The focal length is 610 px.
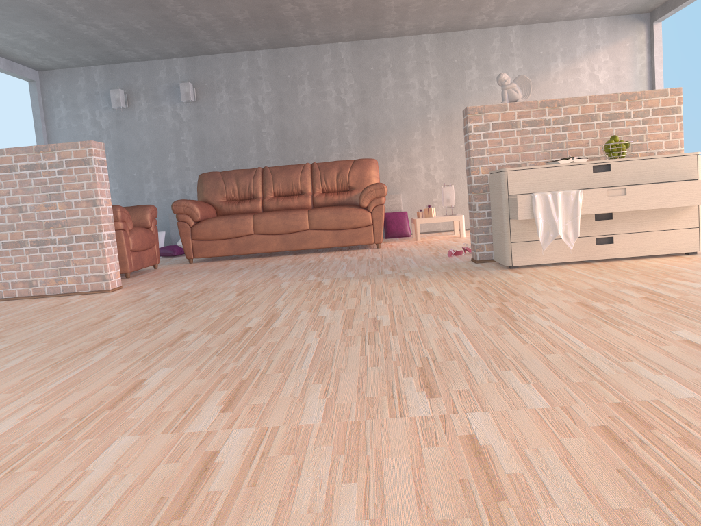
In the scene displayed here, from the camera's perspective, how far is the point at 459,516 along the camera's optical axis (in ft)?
3.07

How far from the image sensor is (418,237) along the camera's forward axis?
21.9ft

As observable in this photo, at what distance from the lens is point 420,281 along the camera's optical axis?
3504 millimetres

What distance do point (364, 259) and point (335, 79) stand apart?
3.40m

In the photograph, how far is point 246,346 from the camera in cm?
222

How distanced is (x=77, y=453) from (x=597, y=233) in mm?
3192

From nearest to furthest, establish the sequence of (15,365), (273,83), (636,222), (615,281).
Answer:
1. (15,365)
2. (615,281)
3. (636,222)
4. (273,83)

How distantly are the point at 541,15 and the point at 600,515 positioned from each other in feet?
23.9

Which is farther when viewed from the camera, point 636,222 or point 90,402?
point 636,222

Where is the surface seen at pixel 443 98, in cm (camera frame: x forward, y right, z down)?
(761, 116, -206)

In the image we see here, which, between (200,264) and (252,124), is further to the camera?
(252,124)

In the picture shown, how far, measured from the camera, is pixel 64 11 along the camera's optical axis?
5.65 meters

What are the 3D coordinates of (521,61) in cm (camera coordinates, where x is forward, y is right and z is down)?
(753, 212, -250)

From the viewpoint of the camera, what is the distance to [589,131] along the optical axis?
13.3 ft

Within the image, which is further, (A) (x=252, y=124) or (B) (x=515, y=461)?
(A) (x=252, y=124)

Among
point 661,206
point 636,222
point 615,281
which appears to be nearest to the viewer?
point 615,281

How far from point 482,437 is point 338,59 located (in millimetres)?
7023

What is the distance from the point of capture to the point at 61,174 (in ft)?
13.8

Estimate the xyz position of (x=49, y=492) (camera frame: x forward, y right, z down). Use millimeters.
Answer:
(1140, -565, 431)

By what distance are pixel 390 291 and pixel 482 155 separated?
1389mm

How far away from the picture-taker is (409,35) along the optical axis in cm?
754

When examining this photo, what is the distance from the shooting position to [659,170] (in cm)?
361

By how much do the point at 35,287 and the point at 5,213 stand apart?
0.55 metres
